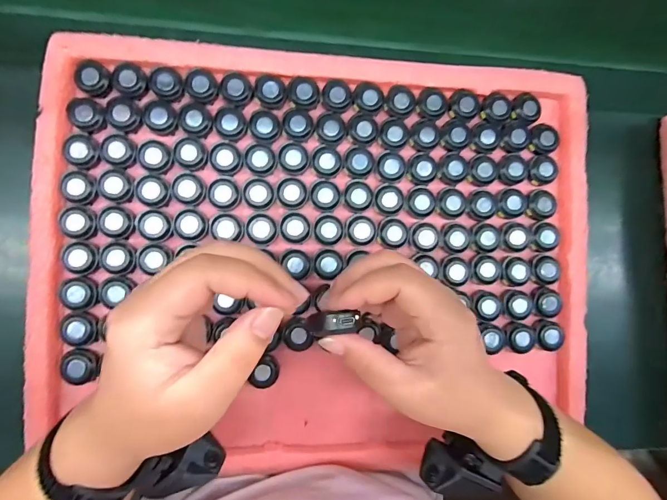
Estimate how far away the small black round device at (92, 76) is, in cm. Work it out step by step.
Edges: (74, 79), (110, 79)
Physical size ≈ 3.2 cm
Size in pixels = 110 − 74 = 36 px
Focal length ≈ 380 px
Distance = focal length × physical size / size in pixels = 380 × 3.2 / 36 = 33.8 cm
